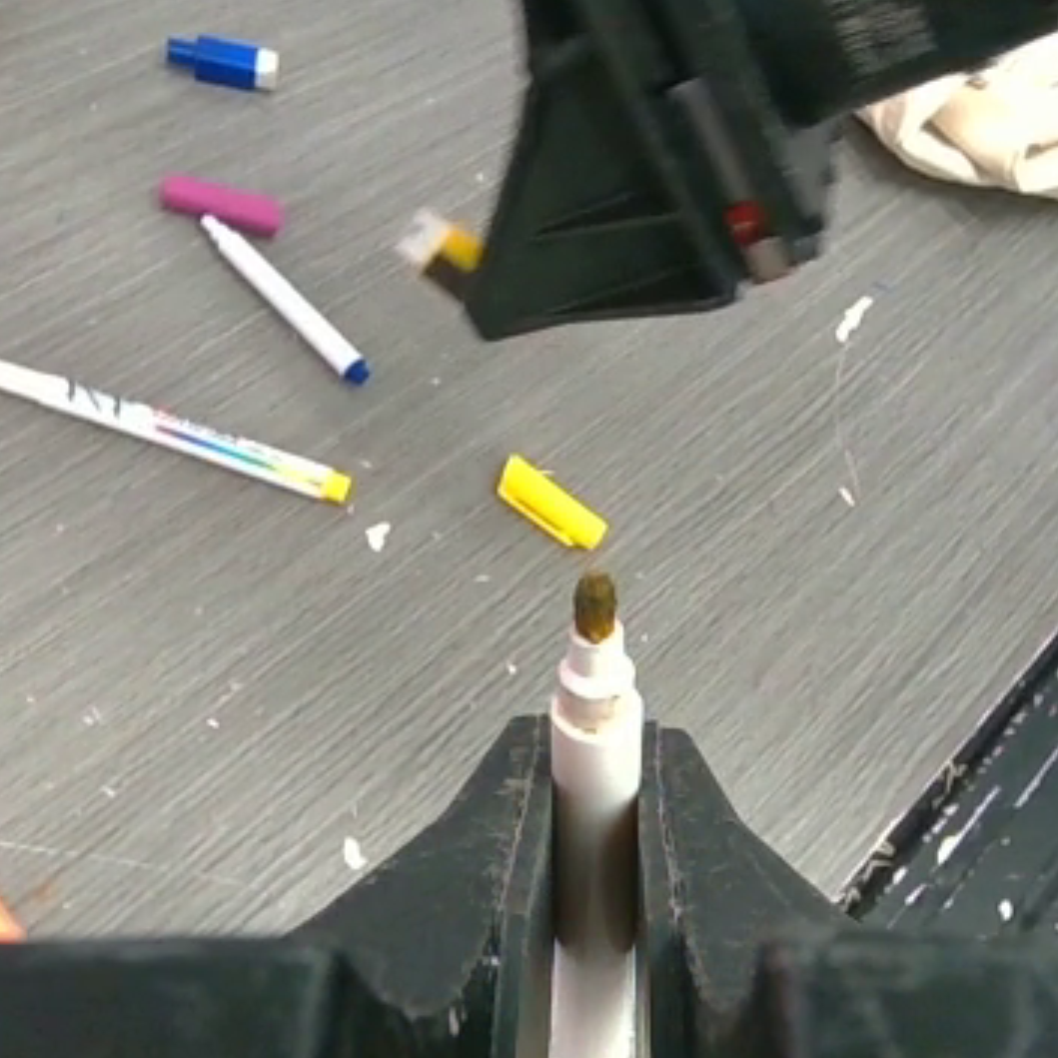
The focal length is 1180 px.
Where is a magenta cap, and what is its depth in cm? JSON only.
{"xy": [187, 196], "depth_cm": 41.4}
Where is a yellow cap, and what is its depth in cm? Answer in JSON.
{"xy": [526, 487], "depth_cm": 40.6}
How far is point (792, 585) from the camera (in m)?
0.436
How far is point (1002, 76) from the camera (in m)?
0.545
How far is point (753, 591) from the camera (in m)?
0.429
